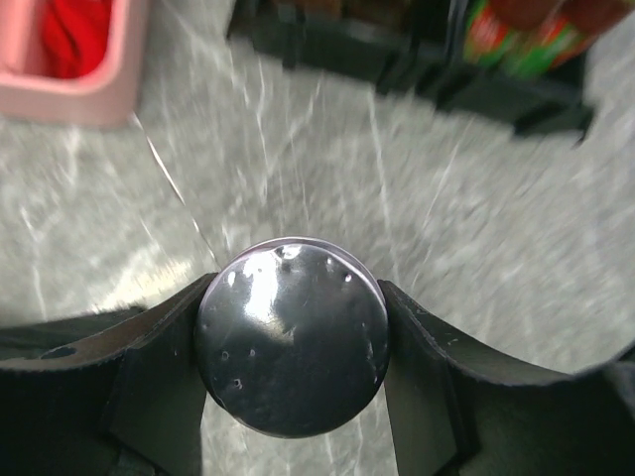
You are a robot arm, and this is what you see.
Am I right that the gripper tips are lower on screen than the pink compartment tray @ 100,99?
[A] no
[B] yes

B

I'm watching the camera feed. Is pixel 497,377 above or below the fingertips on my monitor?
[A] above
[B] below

B

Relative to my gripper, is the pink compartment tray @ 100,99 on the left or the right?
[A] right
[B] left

B

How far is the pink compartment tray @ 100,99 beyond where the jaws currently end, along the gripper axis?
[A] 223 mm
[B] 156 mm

B

